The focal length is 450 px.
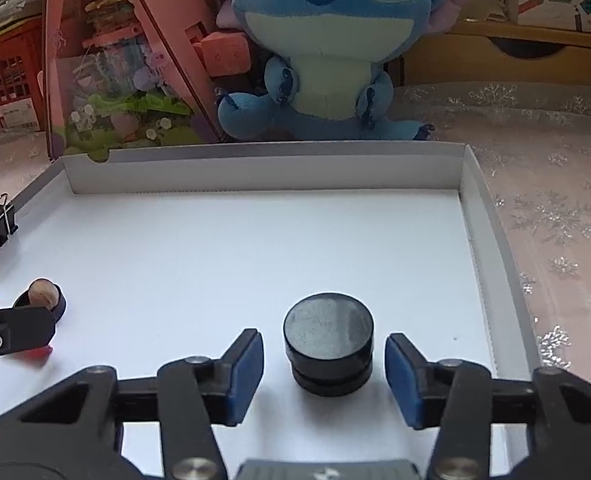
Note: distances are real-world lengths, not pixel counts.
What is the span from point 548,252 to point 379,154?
120 millimetres

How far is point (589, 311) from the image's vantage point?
18.3 cm

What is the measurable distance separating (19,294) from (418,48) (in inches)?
14.63

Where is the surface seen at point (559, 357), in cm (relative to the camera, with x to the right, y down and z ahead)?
(11.3, 5.2, 16.7)

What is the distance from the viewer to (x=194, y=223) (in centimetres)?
28.0

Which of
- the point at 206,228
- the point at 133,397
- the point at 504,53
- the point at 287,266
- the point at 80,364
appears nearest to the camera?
the point at 133,397

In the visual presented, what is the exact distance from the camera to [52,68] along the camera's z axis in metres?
0.34

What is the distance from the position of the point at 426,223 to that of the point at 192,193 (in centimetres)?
15.9

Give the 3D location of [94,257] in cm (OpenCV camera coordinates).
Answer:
(-12.5, 1.1, 26.1)

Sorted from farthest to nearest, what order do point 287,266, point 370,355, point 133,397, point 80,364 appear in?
1. point 287,266
2. point 80,364
3. point 370,355
4. point 133,397

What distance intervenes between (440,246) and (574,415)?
172 mm

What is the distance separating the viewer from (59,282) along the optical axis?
0.24 metres

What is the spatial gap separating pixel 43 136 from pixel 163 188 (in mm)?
257

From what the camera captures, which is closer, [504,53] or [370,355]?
[370,355]

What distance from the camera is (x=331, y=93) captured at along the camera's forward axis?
310 mm

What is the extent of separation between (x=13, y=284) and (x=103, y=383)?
0.22 m

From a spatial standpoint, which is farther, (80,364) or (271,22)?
(271,22)

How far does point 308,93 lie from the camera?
1.026ft

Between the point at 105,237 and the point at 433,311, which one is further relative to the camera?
the point at 105,237

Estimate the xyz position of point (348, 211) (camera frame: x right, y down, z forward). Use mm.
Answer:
(32, -17, 271)

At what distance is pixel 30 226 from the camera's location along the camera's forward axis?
285mm

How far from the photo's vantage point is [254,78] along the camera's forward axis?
36.1 centimetres

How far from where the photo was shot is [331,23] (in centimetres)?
27.8
